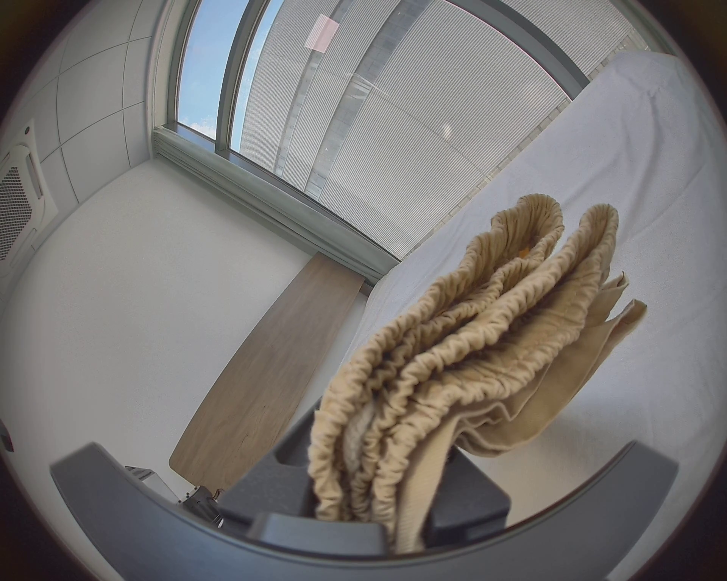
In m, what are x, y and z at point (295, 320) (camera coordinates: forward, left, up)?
(1.043, 0.370, -0.160)

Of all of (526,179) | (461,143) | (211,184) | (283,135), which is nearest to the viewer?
(526,179)

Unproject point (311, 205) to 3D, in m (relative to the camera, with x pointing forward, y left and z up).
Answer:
(1.225, 0.343, 0.574)

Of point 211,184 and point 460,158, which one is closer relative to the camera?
point 460,158

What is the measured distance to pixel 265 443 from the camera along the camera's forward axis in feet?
2.207

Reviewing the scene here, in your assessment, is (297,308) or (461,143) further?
(297,308)

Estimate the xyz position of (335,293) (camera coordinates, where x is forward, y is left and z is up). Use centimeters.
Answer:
(123.5, 17.6, -1.1)

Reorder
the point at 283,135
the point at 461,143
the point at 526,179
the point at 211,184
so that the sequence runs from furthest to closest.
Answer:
the point at 211,184 → the point at 283,135 → the point at 461,143 → the point at 526,179

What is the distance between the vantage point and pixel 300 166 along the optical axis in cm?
111.0

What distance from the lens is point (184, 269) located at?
0.907 m

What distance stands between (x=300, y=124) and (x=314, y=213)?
0.560 metres

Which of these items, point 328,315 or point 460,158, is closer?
point 460,158

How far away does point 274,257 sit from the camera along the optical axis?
1.252 metres

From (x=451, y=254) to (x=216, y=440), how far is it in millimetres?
1218

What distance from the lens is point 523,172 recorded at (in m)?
0.462

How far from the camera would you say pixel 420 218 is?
1076 mm

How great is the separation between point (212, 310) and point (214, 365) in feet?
0.972

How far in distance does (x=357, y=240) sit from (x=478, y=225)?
754 mm

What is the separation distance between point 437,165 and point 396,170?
21.9 centimetres

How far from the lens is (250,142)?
3.510 feet

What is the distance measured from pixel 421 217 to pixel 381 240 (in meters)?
0.318

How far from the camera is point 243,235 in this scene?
1210 mm

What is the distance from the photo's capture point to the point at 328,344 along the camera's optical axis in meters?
1.050
